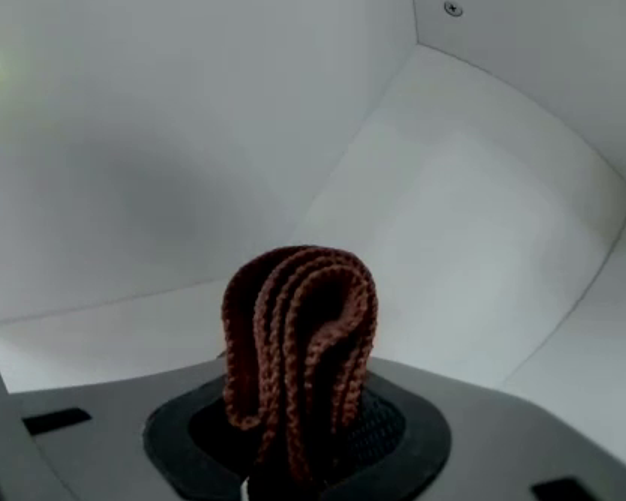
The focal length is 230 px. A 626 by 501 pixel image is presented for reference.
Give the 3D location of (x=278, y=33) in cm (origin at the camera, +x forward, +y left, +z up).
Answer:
(7.6, 1.5, 9.8)

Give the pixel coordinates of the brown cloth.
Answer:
(300,338)

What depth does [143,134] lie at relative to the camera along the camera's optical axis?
0.222 ft

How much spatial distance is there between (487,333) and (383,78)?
0.24 metres

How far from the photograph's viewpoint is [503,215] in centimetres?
15.6

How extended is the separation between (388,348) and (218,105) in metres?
0.23

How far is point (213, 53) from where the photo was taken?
6.5 cm

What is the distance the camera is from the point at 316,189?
0.21 meters

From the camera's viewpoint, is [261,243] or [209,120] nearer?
[209,120]

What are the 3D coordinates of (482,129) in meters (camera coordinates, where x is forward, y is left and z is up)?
(0.153, -0.145, 0.100)

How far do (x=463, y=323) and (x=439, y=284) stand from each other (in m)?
0.04

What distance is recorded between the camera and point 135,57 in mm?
47

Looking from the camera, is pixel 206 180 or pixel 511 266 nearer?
pixel 206 180

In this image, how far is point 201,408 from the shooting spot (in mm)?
58

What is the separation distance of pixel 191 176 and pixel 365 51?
142 millimetres

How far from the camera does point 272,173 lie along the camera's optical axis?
145mm

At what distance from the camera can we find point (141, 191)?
8.3 cm

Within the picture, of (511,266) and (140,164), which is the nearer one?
(140,164)
